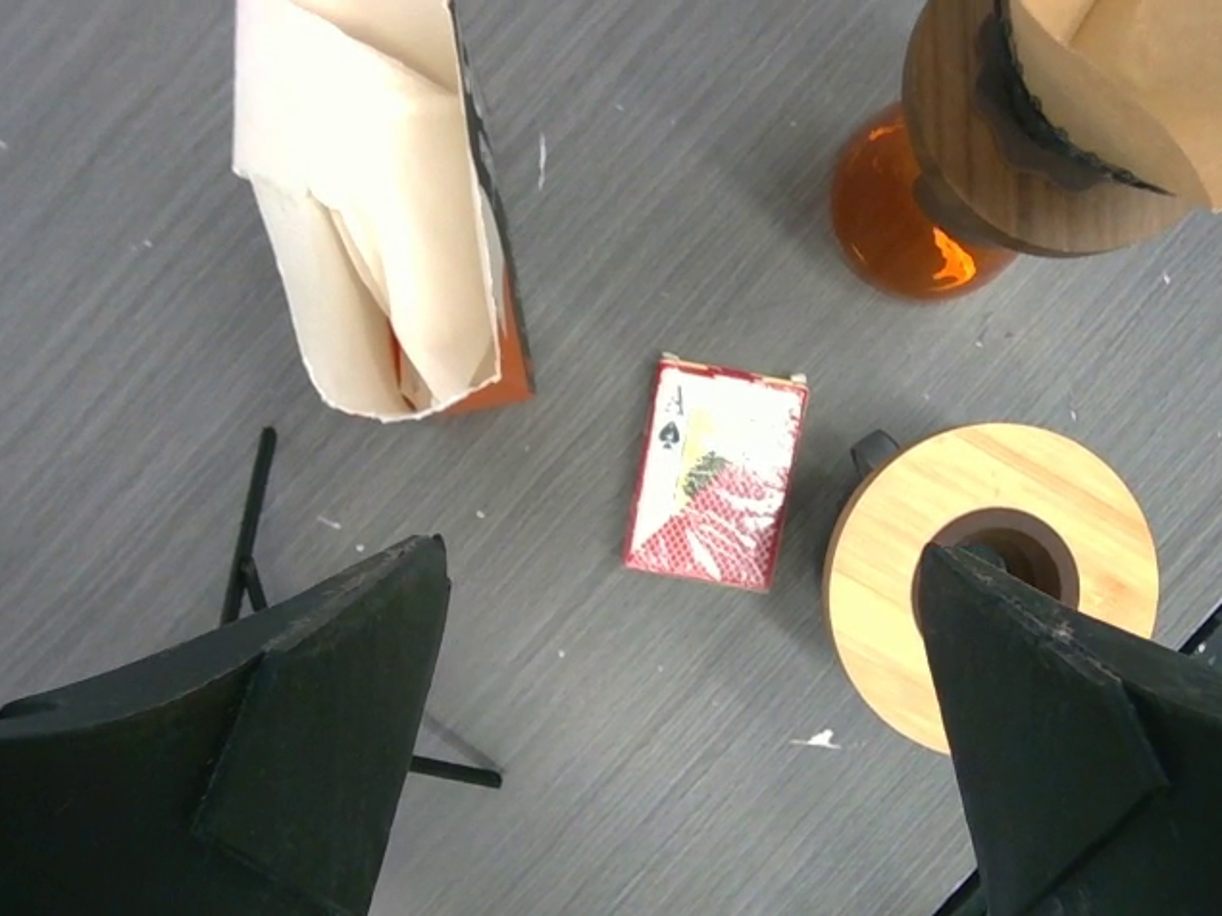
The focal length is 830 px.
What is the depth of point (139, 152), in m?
0.36
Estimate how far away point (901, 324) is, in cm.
38.2
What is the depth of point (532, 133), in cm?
36.9
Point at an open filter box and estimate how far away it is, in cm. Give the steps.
Pixel: (370, 204)
Opposite edges: (263, 219), (478, 175)
Span in pixels = sqrt((478 - 263)**2 + (219 - 175)**2) = 219 px
Physical span ~ 6.1 cm
Depth = focal length * physical span / span in pixels = 830 * 6.1 / 219 = 23.1 cm
